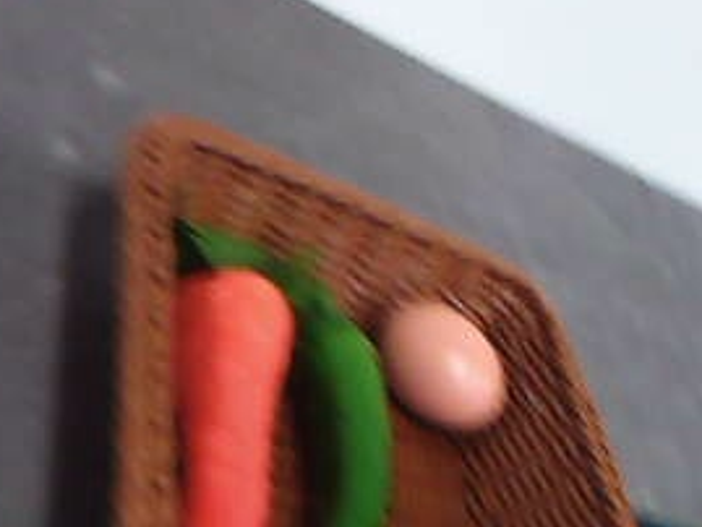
How far does the camera sit from the pale pinkish egg @ (444, 369)?
(A) 46.8 centimeters
(B) 87.8 centimeters
Answer: A
Is the green pepper @ (345, 468) at less than 81 centimeters from the camera?
(A) Yes
(B) No
Answer: A
What's the distance to point (290, 251) from the camera position?
(A) 228.5 centimeters
(B) 48.4 centimeters
(C) 81.2 centimeters
(D) 136.2 centimeters
Answer: B
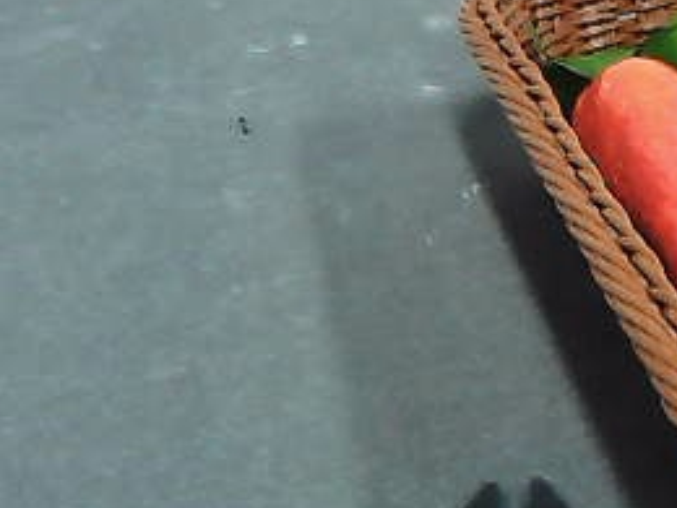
How far does the camera sit from point (58, 147)?
(A) 48.5 centimeters
(B) 9.4 centimeters
(C) 28.1 centimeters
(D) 16.3 centimeters
Answer: A
Is point (58, 366) at less than 20 centimeters from the camera?
(A) Yes
(B) No
Answer: B
What's the distance to point (548, 97) from the camera position?
(A) 33.5 centimeters
(B) 15.6 centimeters
(C) 153.9 centimeters
(D) 71.8 centimeters
Answer: A
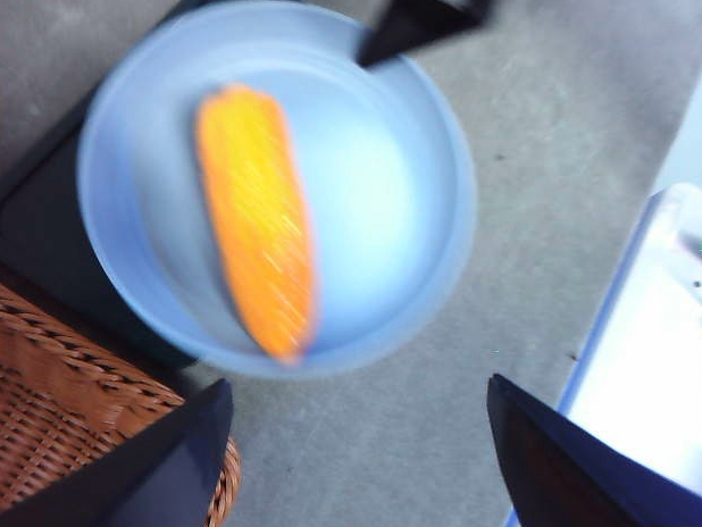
How far does the camera sit from the basket @ (47, 415)?
(A) 29.6 centimeters
(B) 14.6 centimeters
Answer: A
Is the corn @ (256, 233) at less than 41 centimeters from the camera?
(A) Yes
(B) No
Answer: A
What's the distance to the plate @ (421, 198) from the camera position?
(A) 31.9 centimeters
(B) 15.2 centimeters
Answer: A
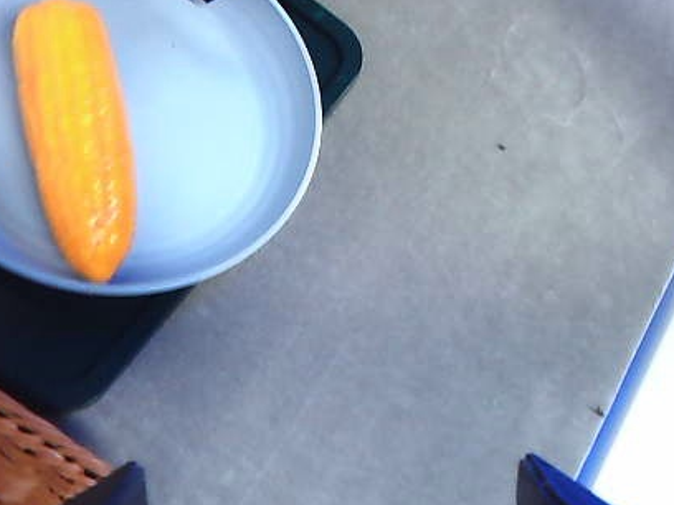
How far does the camera sit from the plate @ (223, 117)?
(A) 41.6 centimeters
(B) 85.8 centimeters
(C) 59.7 centimeters
(D) 28.9 centimeters
Answer: A
Is the corn @ (76, 136) at less than 20 centimeters from the camera?
(A) No
(B) Yes
Answer: A
What's the distance to point (58, 40) from the camera position?
(A) 112.3 centimeters
(B) 37.1 centimeters
(C) 64.5 centimeters
Answer: B
